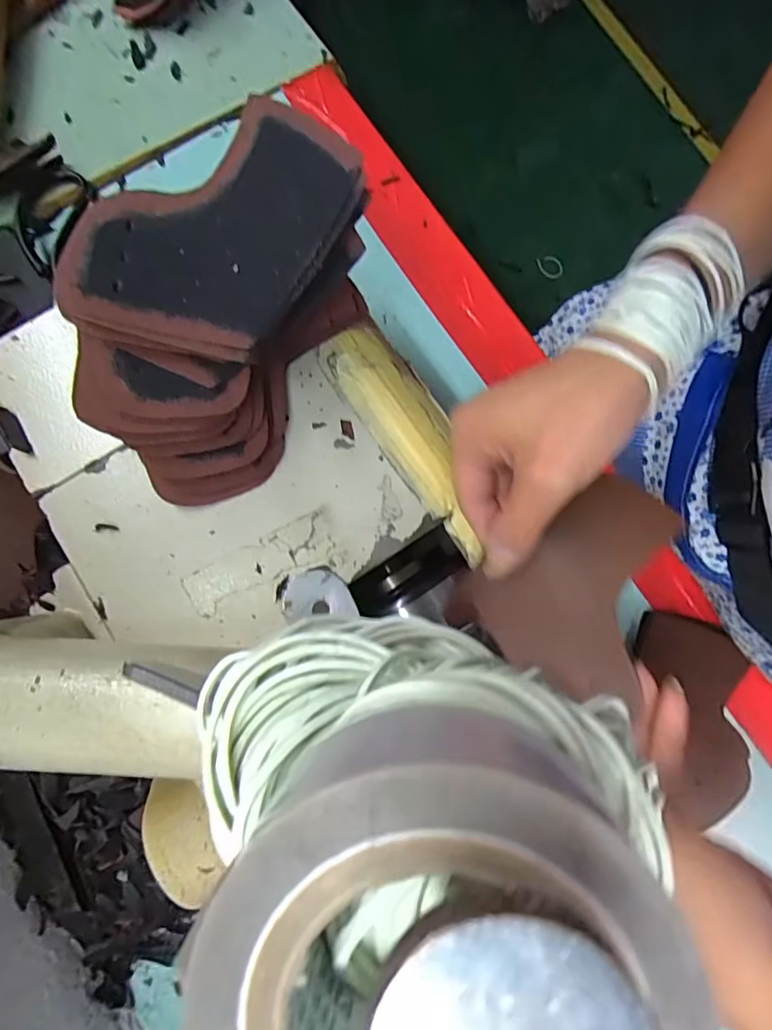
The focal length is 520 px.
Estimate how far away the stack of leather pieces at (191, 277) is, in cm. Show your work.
Opposite edges: (250, 99), (250, 489)
Physical size: about 19.6 cm
Apparent size = 489 - 99 = 390 px
Distance from the camera = focal length * physical size / apparent size = 520 * 19.6 / 390 = 26.1 cm
